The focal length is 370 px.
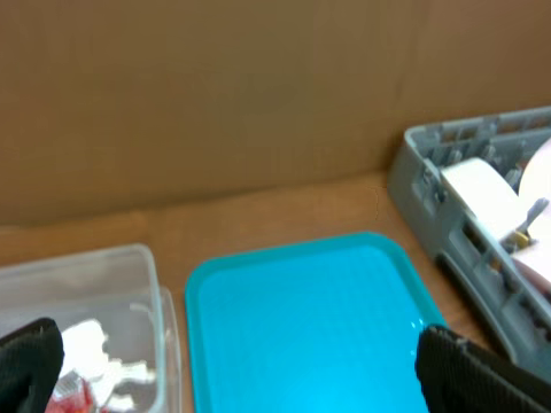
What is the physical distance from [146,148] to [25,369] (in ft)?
1.511

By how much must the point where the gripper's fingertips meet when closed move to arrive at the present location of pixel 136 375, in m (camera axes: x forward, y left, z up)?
(0.299, 0.143, -0.152)

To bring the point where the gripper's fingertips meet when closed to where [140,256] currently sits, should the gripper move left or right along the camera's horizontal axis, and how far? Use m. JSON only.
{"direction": "left", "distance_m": 0.145}

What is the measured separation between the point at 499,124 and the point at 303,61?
1.126 feet

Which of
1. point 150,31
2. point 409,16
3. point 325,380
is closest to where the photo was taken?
point 150,31

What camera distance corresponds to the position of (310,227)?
57.4cm

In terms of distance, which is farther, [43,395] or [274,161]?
[274,161]

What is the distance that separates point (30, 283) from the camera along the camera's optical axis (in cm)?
40.6

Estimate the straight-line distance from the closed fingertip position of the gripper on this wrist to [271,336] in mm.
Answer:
379

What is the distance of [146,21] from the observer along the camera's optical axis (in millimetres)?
382

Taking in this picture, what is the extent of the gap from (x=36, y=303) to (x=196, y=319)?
0.206m

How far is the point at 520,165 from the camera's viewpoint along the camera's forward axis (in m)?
0.639

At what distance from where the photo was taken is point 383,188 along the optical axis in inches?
25.11

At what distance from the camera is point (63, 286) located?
1.406 feet

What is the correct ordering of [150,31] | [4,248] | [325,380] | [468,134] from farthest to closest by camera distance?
[468,134] → [4,248] → [325,380] → [150,31]

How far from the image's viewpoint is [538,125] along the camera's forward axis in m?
0.628

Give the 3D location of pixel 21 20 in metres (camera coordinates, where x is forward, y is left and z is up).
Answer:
(0.348, 0.255, 0.187)

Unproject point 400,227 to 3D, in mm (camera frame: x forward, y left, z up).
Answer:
(581, -186, -32)

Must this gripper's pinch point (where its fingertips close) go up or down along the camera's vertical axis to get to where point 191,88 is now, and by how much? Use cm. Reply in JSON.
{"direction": "up", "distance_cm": 17.9}

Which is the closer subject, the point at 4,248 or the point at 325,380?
the point at 325,380

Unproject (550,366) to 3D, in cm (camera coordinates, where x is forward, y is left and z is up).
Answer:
(38.9, -26.8, -15.7)

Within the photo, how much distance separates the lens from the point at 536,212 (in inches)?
19.86

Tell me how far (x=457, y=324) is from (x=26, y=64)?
586 millimetres

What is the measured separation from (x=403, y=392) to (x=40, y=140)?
52.8 centimetres

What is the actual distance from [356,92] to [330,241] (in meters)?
0.209

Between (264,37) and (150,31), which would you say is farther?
(264,37)

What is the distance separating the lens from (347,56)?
47.7 cm
